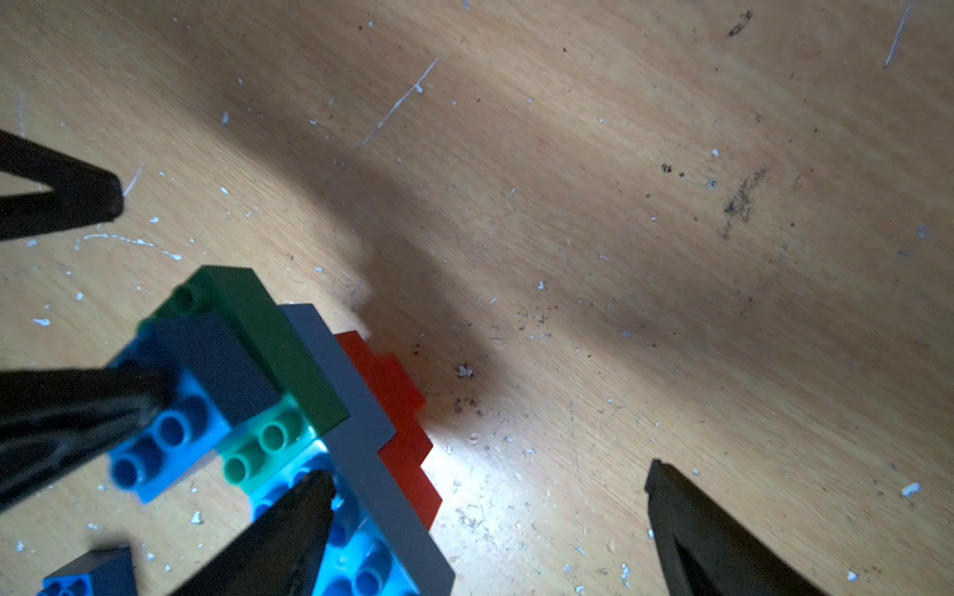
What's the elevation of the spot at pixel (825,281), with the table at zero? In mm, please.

0 mm

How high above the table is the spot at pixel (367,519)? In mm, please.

78 mm

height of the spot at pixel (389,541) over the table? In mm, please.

77 mm

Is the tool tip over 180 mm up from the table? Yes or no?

no

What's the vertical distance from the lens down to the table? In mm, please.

169 mm

